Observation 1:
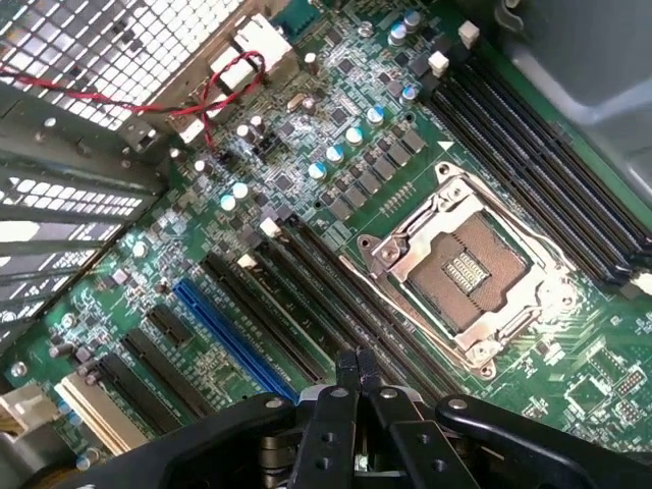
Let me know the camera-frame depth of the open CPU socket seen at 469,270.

about 20.9 cm

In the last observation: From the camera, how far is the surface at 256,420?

about 9.5 cm

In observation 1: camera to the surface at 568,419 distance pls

about 20.9 cm

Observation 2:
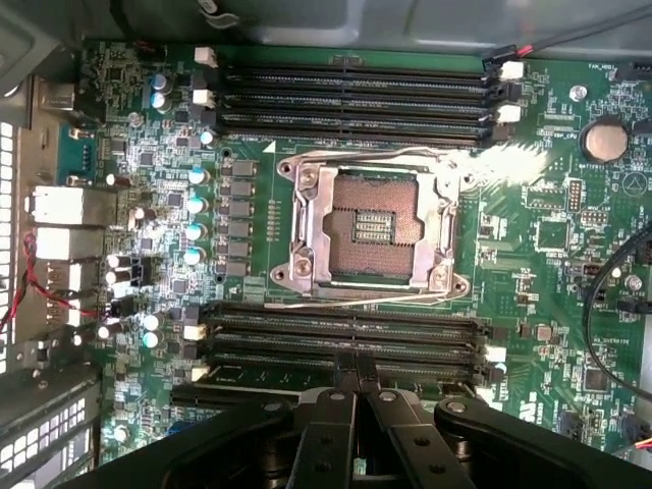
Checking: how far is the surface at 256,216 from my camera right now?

about 21.0 cm

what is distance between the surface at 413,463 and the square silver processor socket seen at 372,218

about 14.2 cm

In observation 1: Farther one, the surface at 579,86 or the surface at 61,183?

the surface at 579,86

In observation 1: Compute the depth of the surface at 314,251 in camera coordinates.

about 21.4 cm

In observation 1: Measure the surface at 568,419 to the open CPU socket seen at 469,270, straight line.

about 9.5 cm

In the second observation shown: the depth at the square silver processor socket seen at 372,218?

about 20.6 cm

